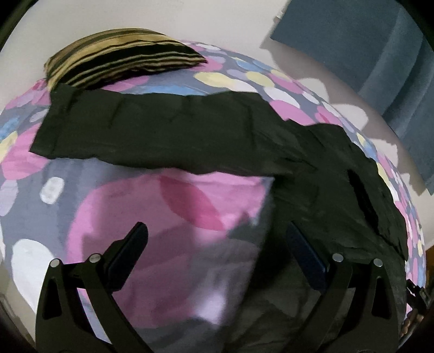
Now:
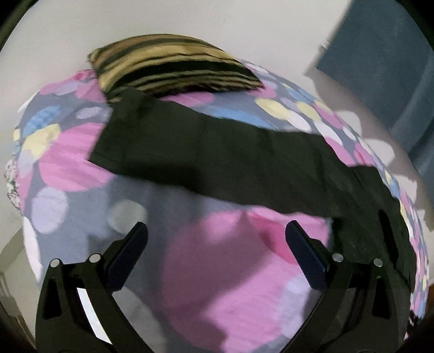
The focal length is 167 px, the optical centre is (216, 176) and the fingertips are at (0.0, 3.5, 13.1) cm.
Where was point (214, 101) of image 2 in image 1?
[146, 82]
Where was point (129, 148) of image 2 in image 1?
[59, 135]
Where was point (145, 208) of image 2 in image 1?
[64, 180]
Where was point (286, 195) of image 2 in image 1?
[206, 155]
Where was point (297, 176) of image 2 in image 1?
[218, 134]
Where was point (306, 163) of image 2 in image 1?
[232, 121]
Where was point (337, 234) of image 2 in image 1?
[275, 193]
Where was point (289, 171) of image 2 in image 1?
[208, 130]
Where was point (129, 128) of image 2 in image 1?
[60, 120]
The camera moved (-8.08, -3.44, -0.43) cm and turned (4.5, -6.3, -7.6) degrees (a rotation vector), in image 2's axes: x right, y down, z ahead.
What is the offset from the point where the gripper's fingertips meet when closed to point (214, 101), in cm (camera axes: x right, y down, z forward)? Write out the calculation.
Match in image 1: (146, 82)
Lens distortion: too large to triangulate
Estimated depth ≈ 32.1 cm
Right of the camera ≈ -0.5 cm
Down from the camera ≈ -15.5 cm
Offset = (right, down, depth) - fingertips = (-0.5, -15.5, 32.1) - (0.0, 3.5, 13.1) = (-0.5, -19.0, 19.0) cm
Would the fingertips close on that exact spot? no
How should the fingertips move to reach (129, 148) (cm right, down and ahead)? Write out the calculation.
Match in image 1: (59, 135)
Lens distortion: too large to triangulate
Estimated depth ≈ 16.6 cm
Right of the camera ≈ -9.6 cm
Down from the camera ≈ -3.2 cm
Offset = (right, down, depth) - fingertips = (-9.6, -3.2, 16.6) - (0.0, 3.5, 13.1) = (-9.6, -6.7, 3.5) cm
Would the fingertips close on that exact spot? no
